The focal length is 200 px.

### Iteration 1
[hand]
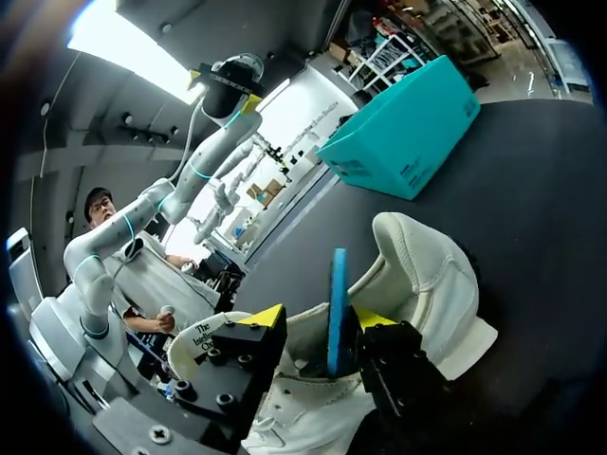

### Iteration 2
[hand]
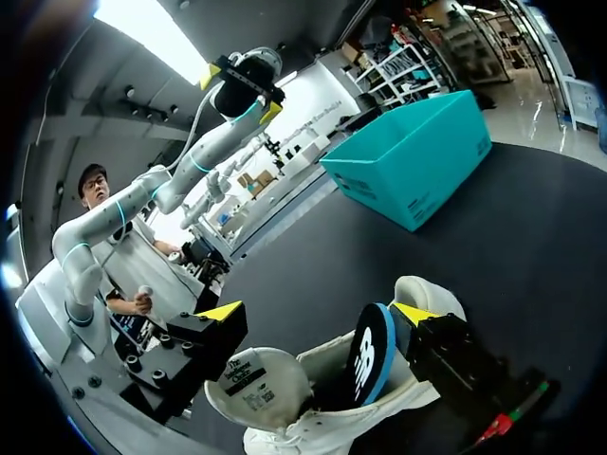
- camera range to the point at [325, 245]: 0.48 m.
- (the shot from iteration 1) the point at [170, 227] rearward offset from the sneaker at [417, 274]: 4.24 m.
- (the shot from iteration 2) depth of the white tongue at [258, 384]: 0.11 m.
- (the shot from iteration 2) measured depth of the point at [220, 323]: 0.08 m.
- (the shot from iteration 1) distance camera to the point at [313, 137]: 3.62 m.
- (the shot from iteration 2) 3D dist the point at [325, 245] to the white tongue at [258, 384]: 0.38 m.
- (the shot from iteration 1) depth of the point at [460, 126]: 0.26 m.
